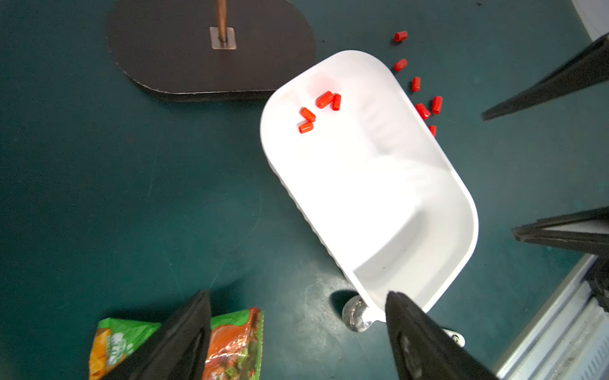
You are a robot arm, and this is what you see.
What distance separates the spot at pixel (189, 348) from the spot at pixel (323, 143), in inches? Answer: 8.9
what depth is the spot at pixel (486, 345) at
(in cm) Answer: 29.3
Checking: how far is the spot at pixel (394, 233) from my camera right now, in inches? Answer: 10.8
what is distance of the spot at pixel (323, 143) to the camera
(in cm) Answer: 26.6
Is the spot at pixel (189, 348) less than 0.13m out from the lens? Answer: yes
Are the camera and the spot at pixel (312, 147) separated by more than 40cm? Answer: no
